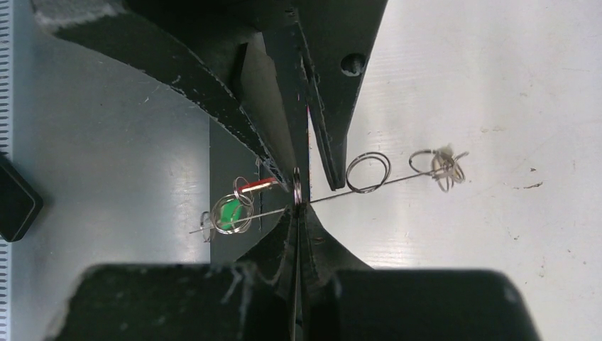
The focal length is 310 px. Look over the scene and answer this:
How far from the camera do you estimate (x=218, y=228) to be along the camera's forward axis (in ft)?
1.263

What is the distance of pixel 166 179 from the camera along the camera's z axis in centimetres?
40.2

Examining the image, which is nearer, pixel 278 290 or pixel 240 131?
pixel 278 290

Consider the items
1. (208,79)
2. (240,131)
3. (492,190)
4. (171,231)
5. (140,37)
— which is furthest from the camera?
(171,231)

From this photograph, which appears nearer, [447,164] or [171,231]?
[447,164]

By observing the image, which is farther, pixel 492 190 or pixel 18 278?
pixel 18 278

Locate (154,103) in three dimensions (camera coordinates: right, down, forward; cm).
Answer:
(-19.7, -9.3, 40.9)

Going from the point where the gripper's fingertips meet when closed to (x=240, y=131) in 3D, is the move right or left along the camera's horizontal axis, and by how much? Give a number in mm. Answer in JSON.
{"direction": "left", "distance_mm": 22}

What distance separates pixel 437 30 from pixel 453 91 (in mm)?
70

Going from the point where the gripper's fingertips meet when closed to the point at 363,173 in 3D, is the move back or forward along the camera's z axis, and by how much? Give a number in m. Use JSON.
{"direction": "forward", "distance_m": 0.195}

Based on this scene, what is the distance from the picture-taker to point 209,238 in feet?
1.275

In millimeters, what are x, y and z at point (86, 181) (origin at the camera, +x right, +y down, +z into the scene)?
(-304, 12, 431)

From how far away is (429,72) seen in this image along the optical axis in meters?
0.331

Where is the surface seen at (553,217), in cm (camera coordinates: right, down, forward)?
(25.0, 4.4, 30.2)

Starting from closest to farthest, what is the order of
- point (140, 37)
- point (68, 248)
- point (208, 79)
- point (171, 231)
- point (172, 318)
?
point (172, 318) < point (140, 37) < point (208, 79) < point (171, 231) < point (68, 248)

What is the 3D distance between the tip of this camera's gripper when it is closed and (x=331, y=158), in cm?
3.4

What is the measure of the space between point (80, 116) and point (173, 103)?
0.153 m

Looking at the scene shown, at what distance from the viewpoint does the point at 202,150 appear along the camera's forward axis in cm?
39.1

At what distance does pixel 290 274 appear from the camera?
6.8 centimetres

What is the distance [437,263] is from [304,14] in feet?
1.056

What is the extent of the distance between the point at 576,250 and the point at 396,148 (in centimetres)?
19.7

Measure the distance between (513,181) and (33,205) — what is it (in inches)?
24.26

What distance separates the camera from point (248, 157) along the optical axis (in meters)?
0.377

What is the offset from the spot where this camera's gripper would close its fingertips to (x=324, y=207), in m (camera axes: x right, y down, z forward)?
(0.027, 0.021, 0.205)

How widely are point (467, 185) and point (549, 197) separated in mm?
76

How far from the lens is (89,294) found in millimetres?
31

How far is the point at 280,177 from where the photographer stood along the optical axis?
143mm
